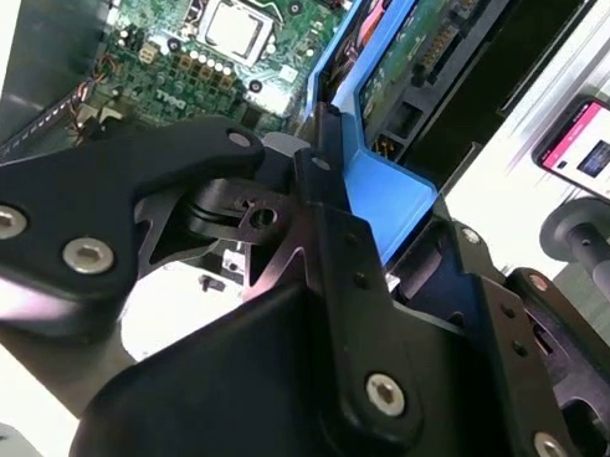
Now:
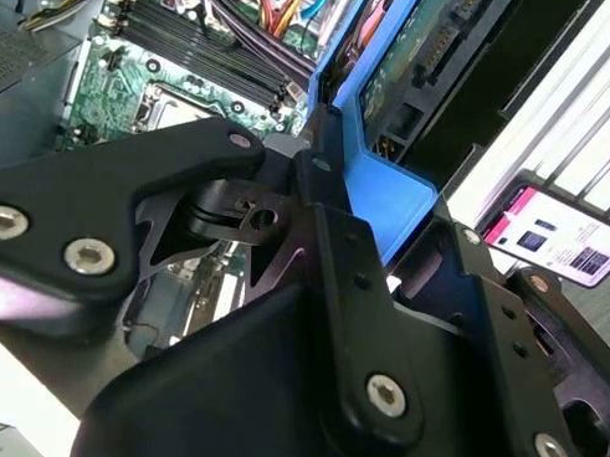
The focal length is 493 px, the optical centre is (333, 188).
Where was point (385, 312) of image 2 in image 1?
on the gripper
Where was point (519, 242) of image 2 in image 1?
[580, 167]
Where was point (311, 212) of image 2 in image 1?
on the gripper
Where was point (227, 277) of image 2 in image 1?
hidden
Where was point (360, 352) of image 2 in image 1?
on the gripper
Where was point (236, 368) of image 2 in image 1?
on the gripper
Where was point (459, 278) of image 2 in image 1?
on the gripper
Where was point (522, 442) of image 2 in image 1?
on the gripper
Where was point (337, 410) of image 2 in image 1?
on the gripper
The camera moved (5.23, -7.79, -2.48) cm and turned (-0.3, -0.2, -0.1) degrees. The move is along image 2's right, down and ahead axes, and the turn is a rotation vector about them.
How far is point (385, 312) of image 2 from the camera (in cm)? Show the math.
Match in image 1: it moves with the camera, so can't triangulate
Depth ≈ 7.9 cm
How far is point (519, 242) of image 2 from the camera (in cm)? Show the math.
Match in image 1: (580, 167)
Lens distortion: small
Without the rotation = (580, 167) rotated by (0.3, 0.2, 0.1) degrees = (582, 165)
Disparity in y = 165 − 242 = -77 px
Pixels from centre = 165 − 188 = -23 px
Depth = (focal length × move down − pixels from centre × move ahead) ÷ disparity = (493 × (-7.79) − (-23) × (-2.48)) ÷ (-77) = (-3840.47 − 57.04) ÷ (-77) = -3897.51 ÷ (-77) = 50.6 cm
